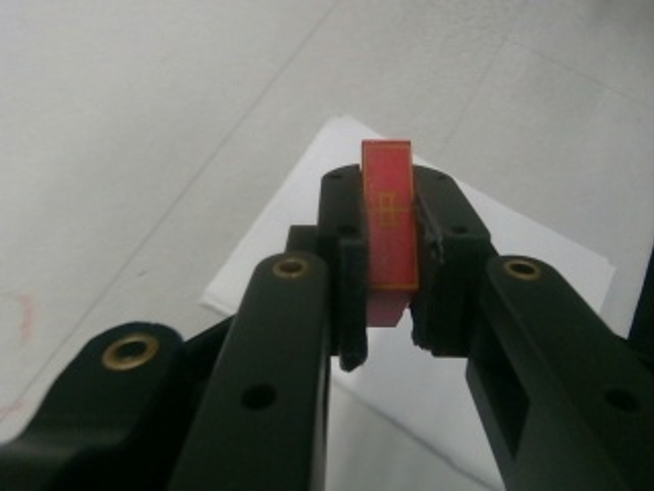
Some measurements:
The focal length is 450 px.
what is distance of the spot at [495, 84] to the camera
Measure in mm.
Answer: Around 230 millimetres
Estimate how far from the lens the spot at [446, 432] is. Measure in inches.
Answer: Around 6.6 inches
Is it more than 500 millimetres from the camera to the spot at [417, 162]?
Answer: Nope
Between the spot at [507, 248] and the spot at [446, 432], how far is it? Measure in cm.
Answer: Around 8.4 centimetres
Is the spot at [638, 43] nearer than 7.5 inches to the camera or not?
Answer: Nope
